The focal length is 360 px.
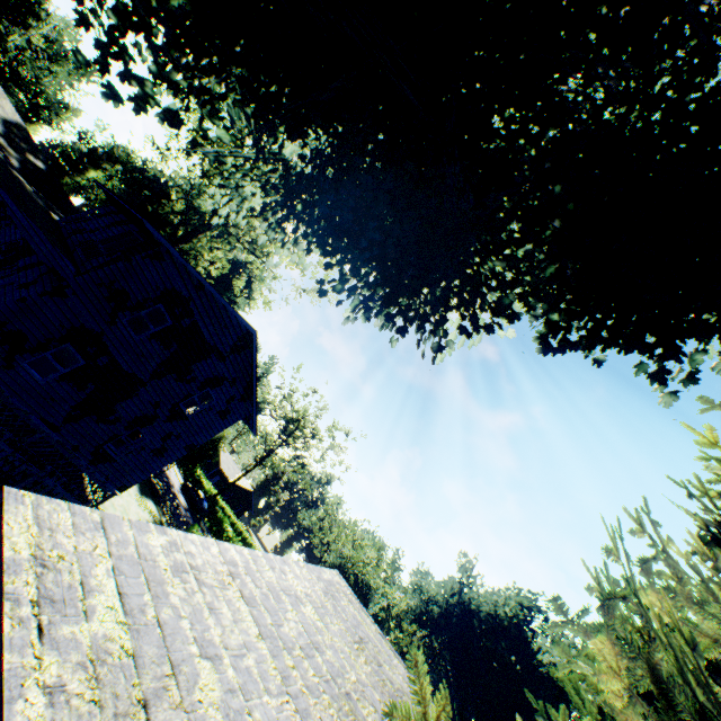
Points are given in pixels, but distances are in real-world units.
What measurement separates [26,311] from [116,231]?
5836 millimetres

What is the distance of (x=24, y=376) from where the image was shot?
521 inches

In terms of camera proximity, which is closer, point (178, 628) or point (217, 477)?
point (178, 628)

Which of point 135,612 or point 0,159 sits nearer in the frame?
point 135,612

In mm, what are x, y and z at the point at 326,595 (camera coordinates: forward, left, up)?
(6668, 636, -4345)

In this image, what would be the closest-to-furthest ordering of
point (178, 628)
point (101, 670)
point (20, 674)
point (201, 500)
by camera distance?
point (20, 674), point (101, 670), point (178, 628), point (201, 500)

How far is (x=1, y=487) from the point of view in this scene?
10805mm

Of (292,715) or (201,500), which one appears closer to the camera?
(292,715)

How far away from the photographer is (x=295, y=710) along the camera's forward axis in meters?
3.70

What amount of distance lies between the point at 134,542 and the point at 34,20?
93768mm

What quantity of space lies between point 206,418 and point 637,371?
1878 cm

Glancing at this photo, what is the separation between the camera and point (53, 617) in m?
2.58

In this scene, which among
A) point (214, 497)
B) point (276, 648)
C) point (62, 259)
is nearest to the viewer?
point (276, 648)

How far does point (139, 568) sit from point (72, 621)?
0.96 metres

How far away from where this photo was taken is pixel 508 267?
5.39 meters

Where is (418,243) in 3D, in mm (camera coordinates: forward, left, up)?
(6273, -1010, 2029)

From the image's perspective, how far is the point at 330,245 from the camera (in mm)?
5805

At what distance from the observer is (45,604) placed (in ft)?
8.59

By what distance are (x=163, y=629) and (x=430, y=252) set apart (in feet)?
19.6

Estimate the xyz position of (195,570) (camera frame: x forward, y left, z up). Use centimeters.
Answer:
(428, 196, -249)

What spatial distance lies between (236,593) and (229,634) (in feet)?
2.36

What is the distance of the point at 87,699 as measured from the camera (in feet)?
7.67

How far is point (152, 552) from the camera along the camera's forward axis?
3.95 meters
